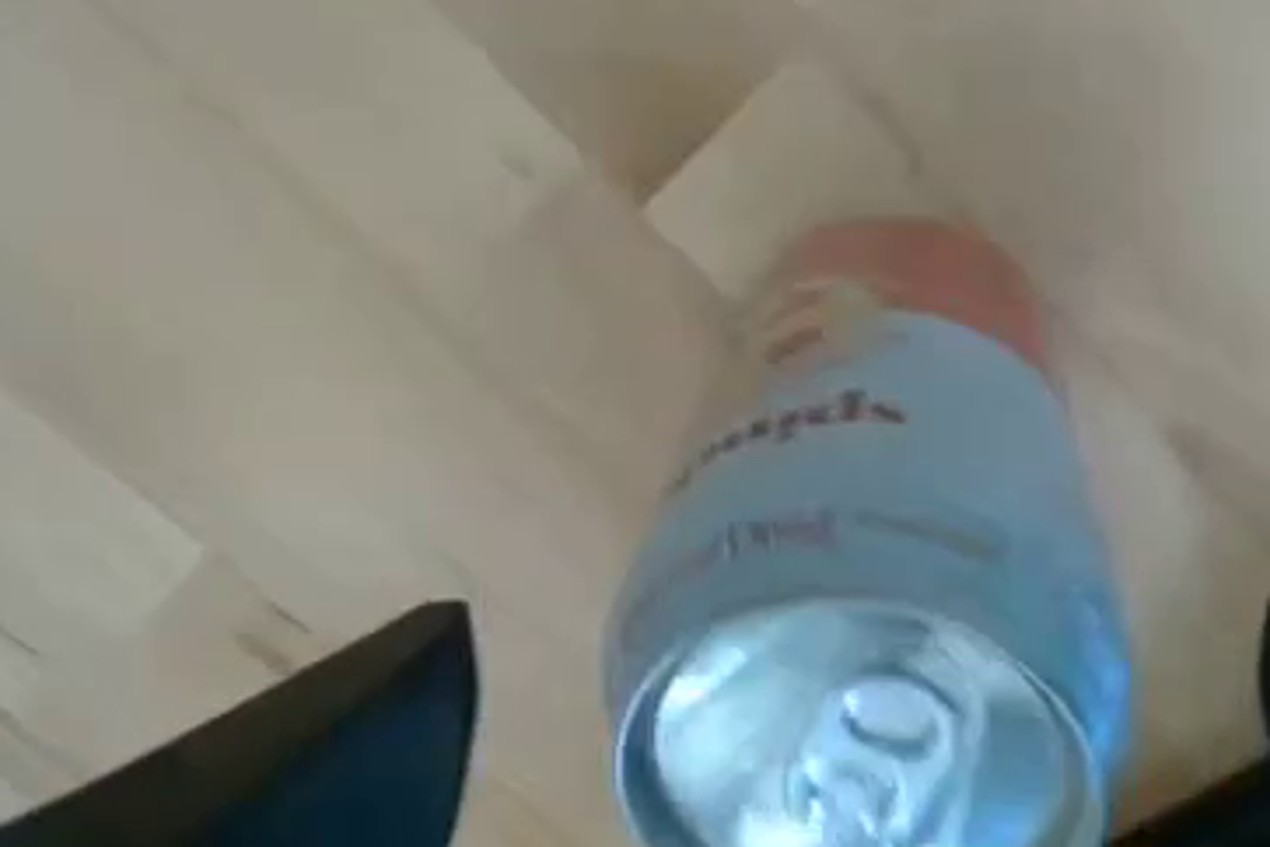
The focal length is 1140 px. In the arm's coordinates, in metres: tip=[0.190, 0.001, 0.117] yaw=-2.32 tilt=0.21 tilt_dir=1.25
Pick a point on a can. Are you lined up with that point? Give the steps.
Can: pixel (862, 649)
Spot straight below the gripper: (876, 630)
Offset right in the picture ~ -0.002 m
Offset up in the picture ~ -0.004 m
Picture right, in the arm's axes = (cos(yaw), sin(yaw)) = (cos(-2.32), sin(-2.32)) = (-0.681, -0.732)
Picture up, in the arm's axes = (-sin(yaw), cos(yaw)) = (0.732, -0.681)
Move = offset right * picture right + offset up * picture up = -0.002 * (-0.681, -0.732) + (-0.004) * (0.732, -0.681) = (-0.002, 0.004) m
Goal = tip + move = (0.190, 0.001) + (-0.002, 0.004) = (0.188, 0.005) m
Distance to move = sqrt((-0.002)**2 + 0.004**2) = 0.004 m
Lined up (within 0.02 m)? 0.004 < 0.02, so yes
